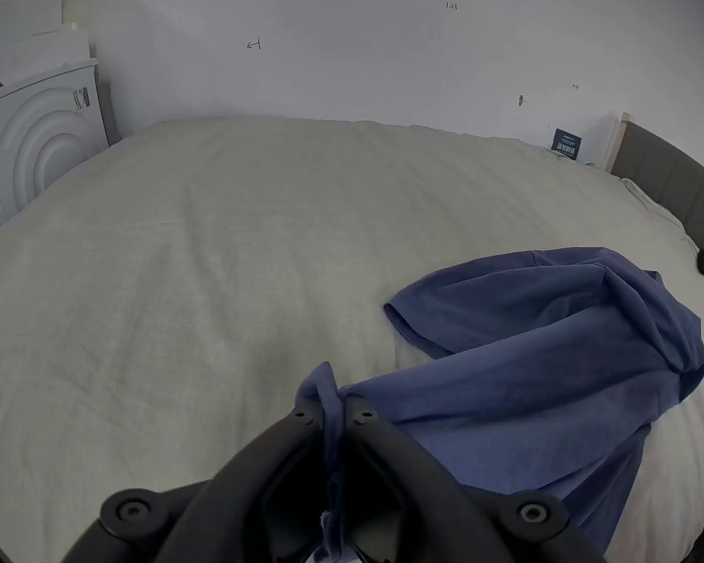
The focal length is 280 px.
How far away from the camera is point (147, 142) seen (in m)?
0.56

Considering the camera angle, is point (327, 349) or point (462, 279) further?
point (462, 279)

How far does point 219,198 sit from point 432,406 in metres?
0.34

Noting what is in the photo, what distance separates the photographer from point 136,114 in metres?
0.73

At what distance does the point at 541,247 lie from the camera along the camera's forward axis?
1.050ft

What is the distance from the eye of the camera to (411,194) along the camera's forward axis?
0.38 metres

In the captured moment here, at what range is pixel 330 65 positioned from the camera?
732 millimetres

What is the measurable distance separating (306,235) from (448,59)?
91.0cm

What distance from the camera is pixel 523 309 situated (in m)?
0.21

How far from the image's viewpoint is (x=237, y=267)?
0.24 m

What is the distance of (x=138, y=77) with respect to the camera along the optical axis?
63.8 centimetres

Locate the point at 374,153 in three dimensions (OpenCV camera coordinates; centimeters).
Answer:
(4.6, -24.6, 50.3)

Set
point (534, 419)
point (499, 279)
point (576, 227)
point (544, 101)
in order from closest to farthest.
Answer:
point (534, 419) < point (499, 279) < point (576, 227) < point (544, 101)

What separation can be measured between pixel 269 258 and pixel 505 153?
758mm

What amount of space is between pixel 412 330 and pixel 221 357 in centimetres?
13.8

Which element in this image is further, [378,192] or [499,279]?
[378,192]

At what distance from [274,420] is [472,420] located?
0.12 metres

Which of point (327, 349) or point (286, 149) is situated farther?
point (286, 149)

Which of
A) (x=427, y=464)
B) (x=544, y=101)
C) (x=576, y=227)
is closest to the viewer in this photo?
(x=427, y=464)

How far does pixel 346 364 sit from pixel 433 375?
60 mm

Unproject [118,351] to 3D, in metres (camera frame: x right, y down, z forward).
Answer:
(-0.178, 0.056, 0.161)

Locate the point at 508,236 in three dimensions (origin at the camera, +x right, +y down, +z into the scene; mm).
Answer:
(204, -58, 327)

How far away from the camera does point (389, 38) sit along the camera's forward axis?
2.206 ft
